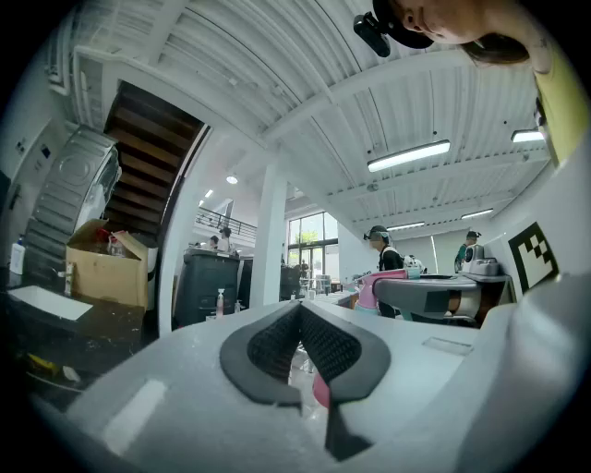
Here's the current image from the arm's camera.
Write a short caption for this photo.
Gripper's view of a busy white workspace
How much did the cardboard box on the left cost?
I can't tell what the box cost from a photo.
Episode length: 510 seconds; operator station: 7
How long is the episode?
510 seconds
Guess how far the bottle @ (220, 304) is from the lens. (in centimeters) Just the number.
86
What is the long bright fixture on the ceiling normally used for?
It is normally used to light up the room.
